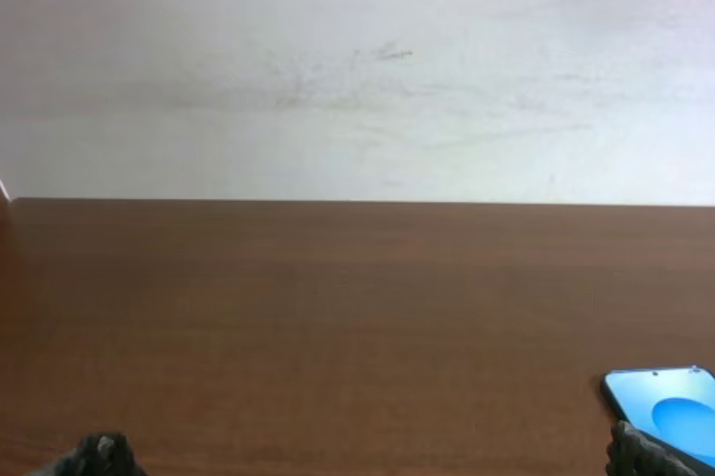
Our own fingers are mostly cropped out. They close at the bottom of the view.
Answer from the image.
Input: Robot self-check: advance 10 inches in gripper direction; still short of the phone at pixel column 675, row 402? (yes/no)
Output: No
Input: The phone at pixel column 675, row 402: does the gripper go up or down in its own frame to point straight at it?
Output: Down
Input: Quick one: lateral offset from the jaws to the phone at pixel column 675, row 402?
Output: Right by 193 millimetres
